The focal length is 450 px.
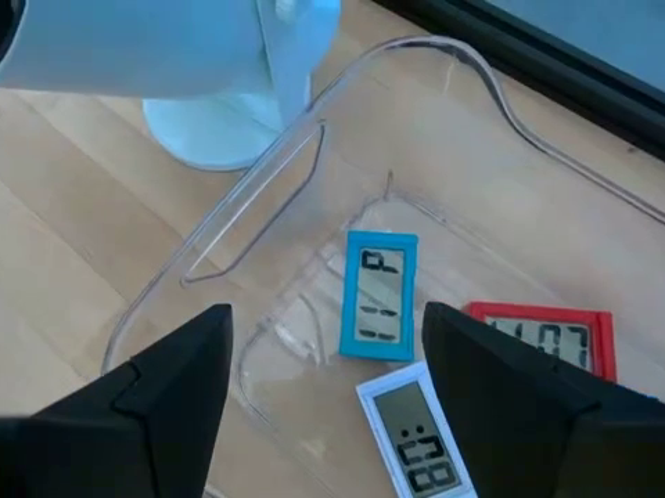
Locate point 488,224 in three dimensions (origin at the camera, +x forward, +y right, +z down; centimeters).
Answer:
(24.6, 8.1, -1.3)

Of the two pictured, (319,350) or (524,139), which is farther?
(524,139)

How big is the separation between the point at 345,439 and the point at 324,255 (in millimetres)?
93

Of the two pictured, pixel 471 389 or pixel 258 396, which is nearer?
pixel 471 389

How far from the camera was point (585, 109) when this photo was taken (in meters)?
0.258

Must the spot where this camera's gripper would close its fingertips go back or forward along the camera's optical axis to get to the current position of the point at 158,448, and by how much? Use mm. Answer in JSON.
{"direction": "back", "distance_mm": 48}

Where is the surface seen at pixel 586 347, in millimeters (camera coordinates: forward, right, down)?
(211, 113, 44)

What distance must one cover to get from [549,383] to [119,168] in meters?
0.261

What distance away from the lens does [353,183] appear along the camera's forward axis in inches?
10.03

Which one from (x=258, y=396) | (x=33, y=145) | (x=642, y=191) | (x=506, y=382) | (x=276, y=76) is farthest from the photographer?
(x=33, y=145)

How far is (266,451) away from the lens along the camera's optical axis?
21.8 centimetres

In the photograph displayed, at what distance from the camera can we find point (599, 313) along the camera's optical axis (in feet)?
0.704

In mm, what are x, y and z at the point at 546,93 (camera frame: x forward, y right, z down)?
(264, 120, -88)

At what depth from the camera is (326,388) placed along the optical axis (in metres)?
0.225

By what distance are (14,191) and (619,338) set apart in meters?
0.346

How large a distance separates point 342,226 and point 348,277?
36 mm

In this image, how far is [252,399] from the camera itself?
22.5 centimetres

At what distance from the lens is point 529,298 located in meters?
0.235

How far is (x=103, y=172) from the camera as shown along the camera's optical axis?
0.861ft

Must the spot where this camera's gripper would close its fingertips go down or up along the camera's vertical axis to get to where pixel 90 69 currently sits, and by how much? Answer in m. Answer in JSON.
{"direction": "up", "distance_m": 0.074}

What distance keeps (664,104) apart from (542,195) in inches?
2.86

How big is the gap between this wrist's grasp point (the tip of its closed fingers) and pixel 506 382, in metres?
0.044

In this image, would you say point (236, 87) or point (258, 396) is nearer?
point (236, 87)

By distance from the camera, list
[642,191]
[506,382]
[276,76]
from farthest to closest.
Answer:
[642,191] → [276,76] → [506,382]

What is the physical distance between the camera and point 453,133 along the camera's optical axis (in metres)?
0.261

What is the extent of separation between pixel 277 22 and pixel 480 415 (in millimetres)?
149

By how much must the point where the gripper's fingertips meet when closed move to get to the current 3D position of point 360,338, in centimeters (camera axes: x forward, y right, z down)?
(10.8, 1.3, 2.5)
